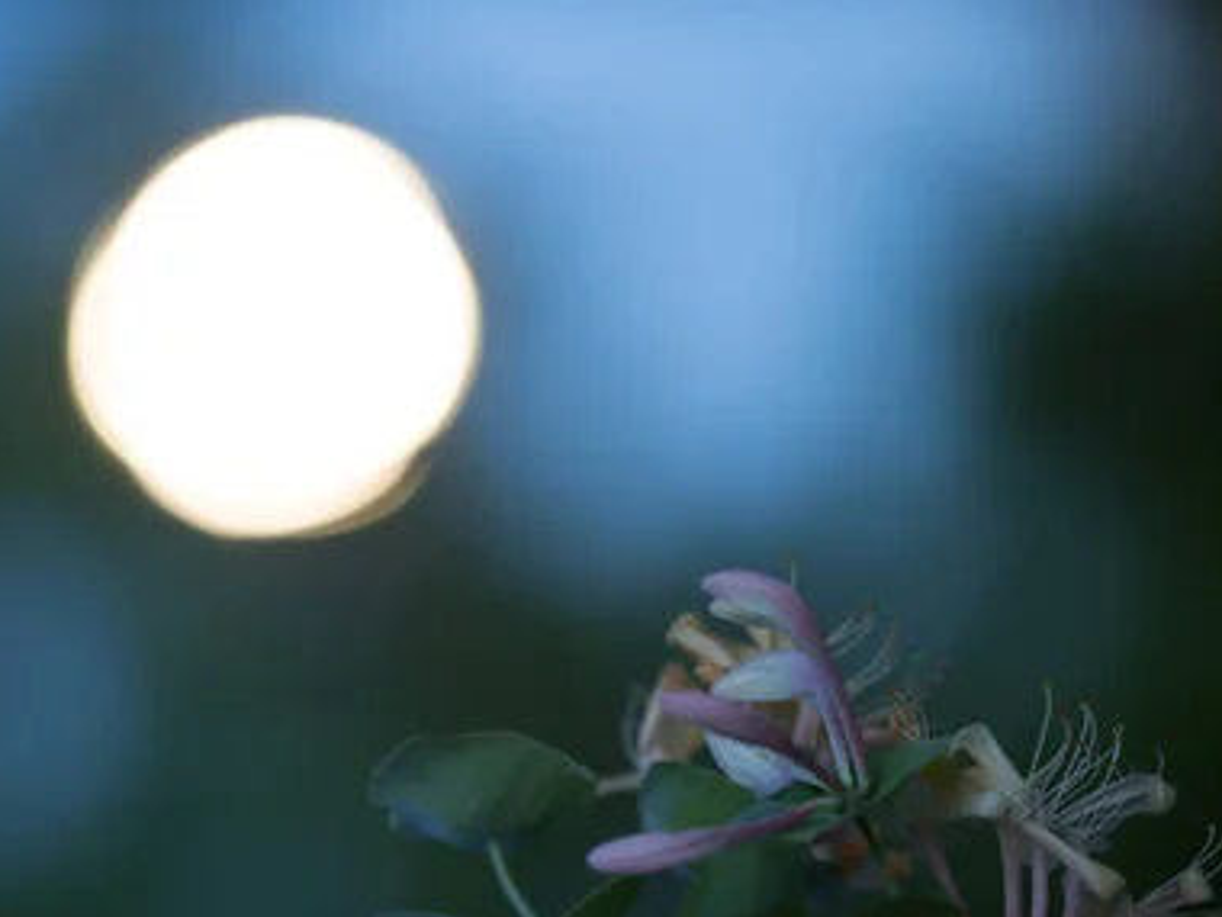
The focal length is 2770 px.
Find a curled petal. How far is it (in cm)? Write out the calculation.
Position in the image: (689, 844)
Edge pixels: (590, 867), (811, 815)
Apparent size = sqrt((811 - 590)^2 + (867 - 815)^2) = 227 px
Actual size: about 3.5 cm
Distance = focal length * actual size / apparent size = 2770 * 3.5 / 227 = 42.7 cm
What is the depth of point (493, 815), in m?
0.482
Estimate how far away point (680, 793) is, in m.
0.449
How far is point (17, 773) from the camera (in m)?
0.703
